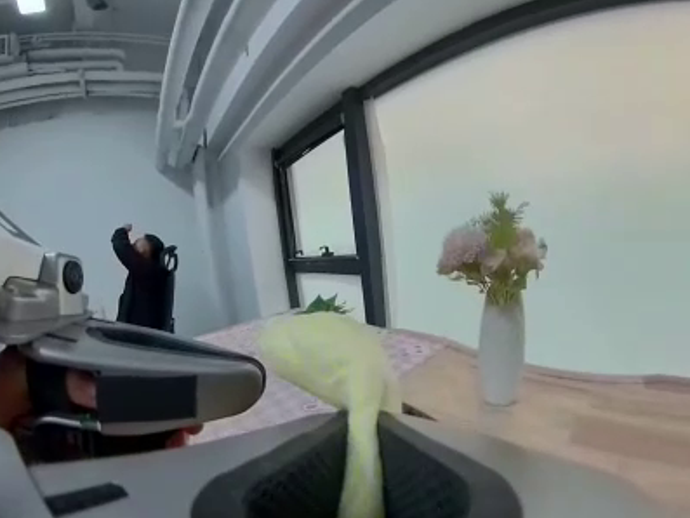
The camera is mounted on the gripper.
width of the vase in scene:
0.069 m
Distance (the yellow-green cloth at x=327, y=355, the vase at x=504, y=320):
0.326 m
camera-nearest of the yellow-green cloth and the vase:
the yellow-green cloth
